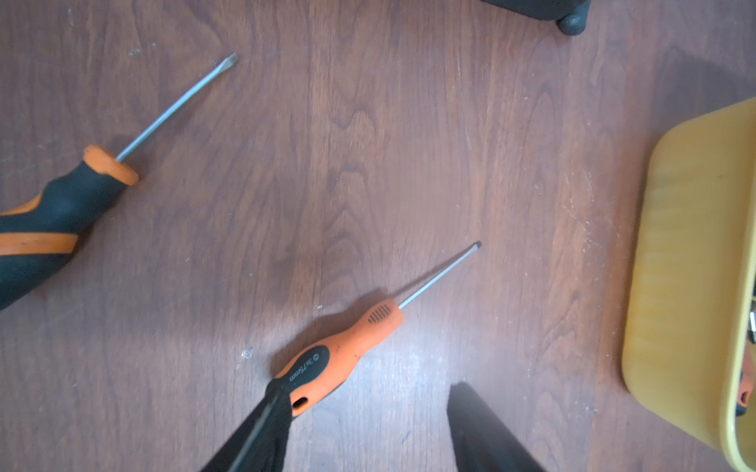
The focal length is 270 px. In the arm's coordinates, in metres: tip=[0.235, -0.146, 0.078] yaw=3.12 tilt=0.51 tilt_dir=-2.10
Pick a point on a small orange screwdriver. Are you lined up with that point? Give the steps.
Small orange screwdriver: at (339, 352)
Spot straight below the gripper: (347, 340)
Gap right in the image ≈ -0.005 m
Gap up in the image ≈ -0.004 m
Image right, in the arm's axes = (cos(yaw), sin(yaw)) = (cos(3.12), sin(3.12)) = (-1.000, 0.022)
Image up, in the arm's axes = (-sin(yaw), cos(yaw)) = (-0.022, -1.000)
Move = gap right * image right + gap up * image up = -0.005 * (-1.000, 0.022) + (-0.004) * (-0.022, -1.000) = (0.005, 0.004) m
Target = tip + move = (0.235, -0.146) + (0.005, 0.004) = (0.240, -0.142) m
Distance to move = sqrt(0.005^2 + 0.004^2) = 0.006 m
Lined up (within 0.02 m)? 0.006 < 0.02, so yes
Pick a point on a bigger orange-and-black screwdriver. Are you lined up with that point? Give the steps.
Bigger orange-and-black screwdriver: at (62, 203)
Spot straight below the gripper: (347, 340)
Gap right in the image ≈ -0.120 m
Gap up in the image ≈ 0.066 m
Image right, in the arm's axes = (cos(yaw), sin(yaw)) = (cos(3.12), sin(3.12)) = (-1.000, 0.022)
Image up, in the arm's axes = (-sin(yaw), cos(yaw)) = (-0.022, -1.000)
Move = gap right * image right + gap up * image up = -0.120 * (-1.000, 0.022) + 0.066 * (-0.022, -1.000) = (0.119, -0.069) m
Target = tip + move = (0.235, -0.146) + (0.119, -0.069) = (0.354, -0.215) m
Distance to move = sqrt(0.119^2 + (-0.069)^2) = 0.138 m
Lined up (within 0.02 m)? 0.138 >= 0.02, so no
